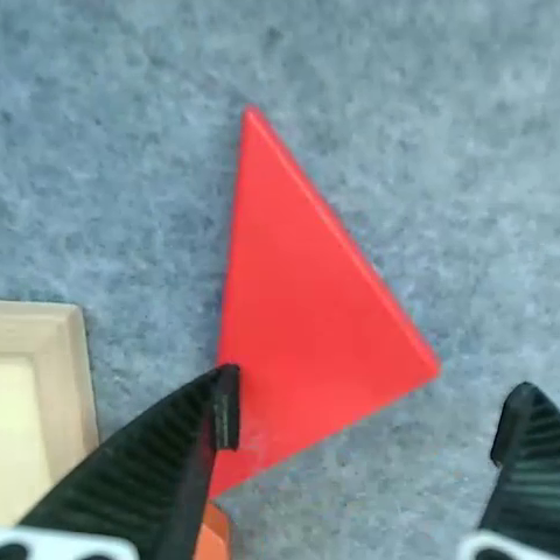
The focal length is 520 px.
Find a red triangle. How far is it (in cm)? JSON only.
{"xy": [324, 347], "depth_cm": 11.7}
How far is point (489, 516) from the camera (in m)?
0.08
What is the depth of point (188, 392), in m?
0.11
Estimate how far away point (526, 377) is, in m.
0.12
